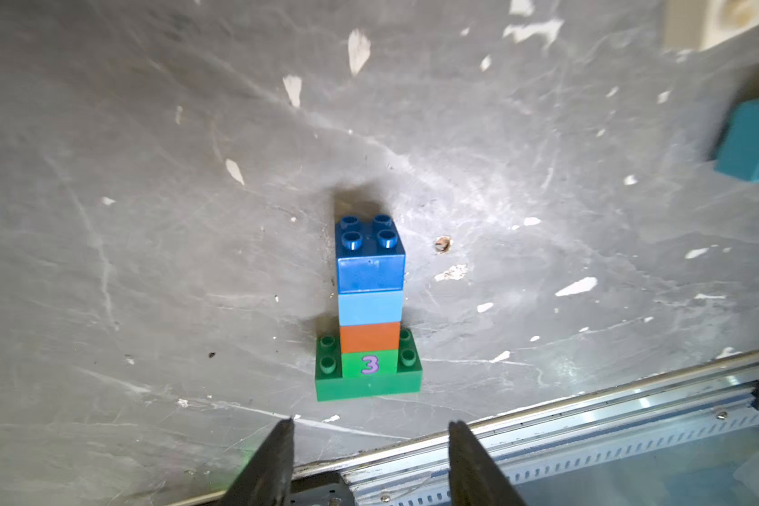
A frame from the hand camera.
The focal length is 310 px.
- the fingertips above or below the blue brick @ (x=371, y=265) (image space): below
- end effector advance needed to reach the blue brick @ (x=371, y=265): 6 cm
